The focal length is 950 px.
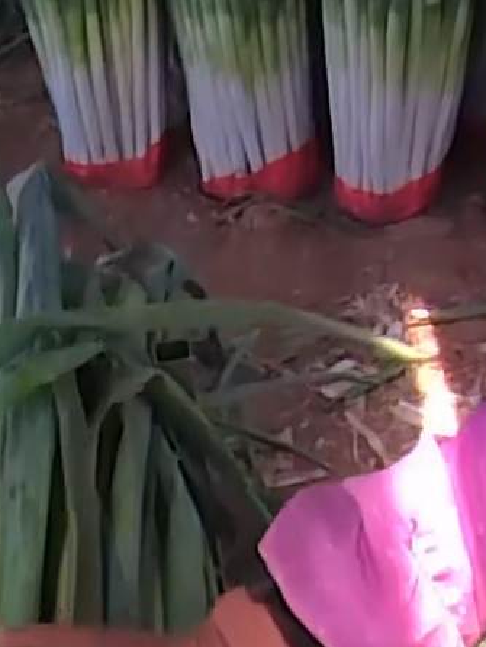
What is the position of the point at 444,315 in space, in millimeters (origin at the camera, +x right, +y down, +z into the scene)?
(318, -13, 1491)

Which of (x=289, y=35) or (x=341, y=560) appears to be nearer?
(x=341, y=560)

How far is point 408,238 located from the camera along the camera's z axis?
1644mm

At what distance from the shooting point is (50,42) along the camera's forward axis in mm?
1849

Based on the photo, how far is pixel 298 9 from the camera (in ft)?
5.720

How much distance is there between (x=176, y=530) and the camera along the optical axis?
24.18 inches

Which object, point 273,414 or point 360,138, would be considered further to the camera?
point 360,138

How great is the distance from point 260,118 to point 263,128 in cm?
2.1

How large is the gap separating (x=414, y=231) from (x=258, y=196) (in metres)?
0.339

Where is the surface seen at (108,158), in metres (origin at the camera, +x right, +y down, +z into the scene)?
(-0.289, -0.354, 2.058)

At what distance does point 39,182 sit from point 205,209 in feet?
3.714

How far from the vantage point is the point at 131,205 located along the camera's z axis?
1828mm

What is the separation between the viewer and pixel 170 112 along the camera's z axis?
6.422ft

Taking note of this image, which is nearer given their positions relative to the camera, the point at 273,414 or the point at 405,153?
the point at 273,414

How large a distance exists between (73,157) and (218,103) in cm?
36.4

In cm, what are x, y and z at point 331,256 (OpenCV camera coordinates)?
(15.1, -11.5, 161.9)

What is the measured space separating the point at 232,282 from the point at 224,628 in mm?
1155

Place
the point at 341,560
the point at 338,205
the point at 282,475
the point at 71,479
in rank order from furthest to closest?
the point at 338,205
the point at 282,475
the point at 71,479
the point at 341,560

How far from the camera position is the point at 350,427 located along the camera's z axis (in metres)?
1.311

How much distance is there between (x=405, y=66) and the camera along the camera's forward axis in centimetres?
168.3

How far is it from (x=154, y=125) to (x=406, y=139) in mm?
609

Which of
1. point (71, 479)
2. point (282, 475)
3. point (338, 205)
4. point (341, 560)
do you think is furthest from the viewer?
point (338, 205)

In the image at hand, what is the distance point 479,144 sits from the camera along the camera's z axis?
73.13 inches
